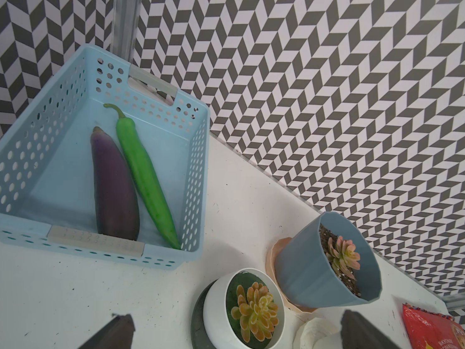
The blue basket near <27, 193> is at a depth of 11 in.
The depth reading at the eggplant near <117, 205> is 11 in.
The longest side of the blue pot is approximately 7 in.
